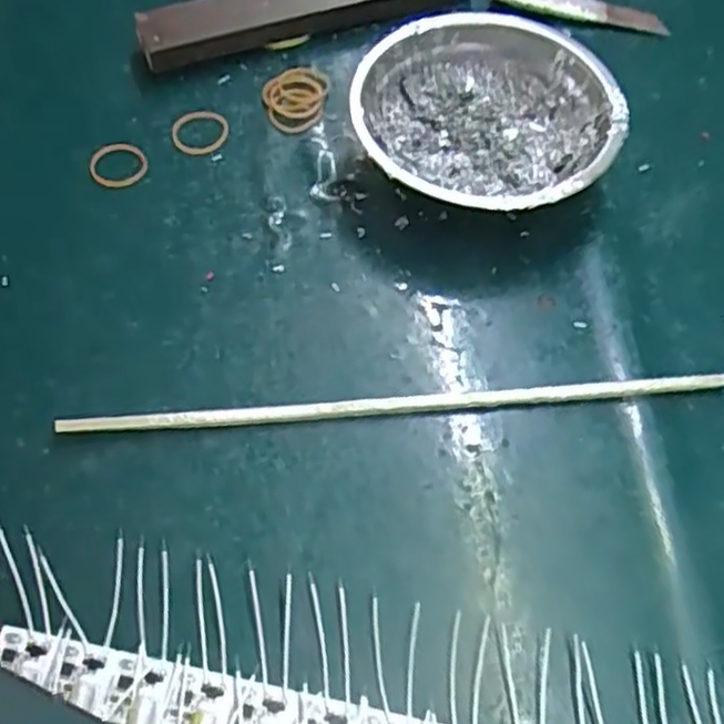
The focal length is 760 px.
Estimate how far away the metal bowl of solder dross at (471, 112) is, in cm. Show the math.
Edges: (348, 111), (628, 111)
True size ~ 13.8 cm
Apparent size = 628 - 348 = 280 px
Distance from the camera = focal length * true size / apparent size = 760 * 13.8 / 280 = 37.5 cm
